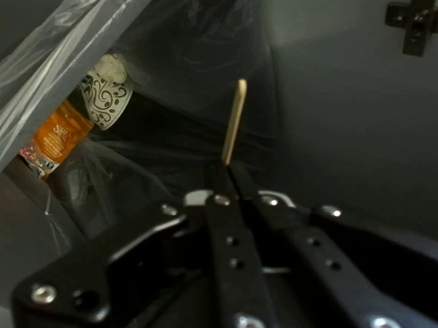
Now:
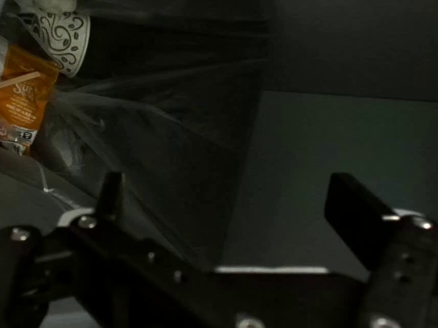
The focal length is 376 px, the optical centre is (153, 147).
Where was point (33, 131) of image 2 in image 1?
[56, 164]
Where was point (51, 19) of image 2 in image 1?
[103, 84]
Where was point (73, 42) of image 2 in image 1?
[112, 106]
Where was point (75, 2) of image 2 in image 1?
[125, 78]
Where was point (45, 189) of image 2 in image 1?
[46, 212]
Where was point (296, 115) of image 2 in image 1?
hidden
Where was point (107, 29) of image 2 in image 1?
[142, 104]
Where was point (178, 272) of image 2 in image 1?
on the gripper
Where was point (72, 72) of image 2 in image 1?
[104, 126]
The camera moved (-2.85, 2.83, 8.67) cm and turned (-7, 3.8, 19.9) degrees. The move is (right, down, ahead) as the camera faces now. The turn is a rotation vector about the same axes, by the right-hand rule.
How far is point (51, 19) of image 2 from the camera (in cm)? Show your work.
Match in image 1: (103, 84)
Lens distortion: small
Corrected for the turn = (103, 84) rotated by (7, -3.8, -19.9) degrees = (49, 62)
Shift in y = 62 − 19 = 43 px
Pixels from centre = 62 − 147 = -85 px
Depth = (focal length × move down − pixels from centre × move ahead) / shift = (376 × 2.83 − (-85) × 8.67) / 43 = (1064.08 − (-736.95)) / 43 = 1801.03 / 43 = 41.9 cm
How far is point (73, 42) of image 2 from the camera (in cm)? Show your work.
Match in image 1: (112, 106)
Lens distortion: small
Corrected for the turn = (112, 106) rotated by (7, -3.8, -19.9) degrees = (66, 80)
Shift in y = 80 − 42 = 38 px
Pixels from centre = 80 − 147 = -67 px
Depth = (focal length × move down − pixels from centre × move ahead) / shift = (376 × 2.83 − (-67) × 8.67) / 38 = (1064.08 − (-580.89)) / 38 = 1644.97 / 38 = 43.3 cm
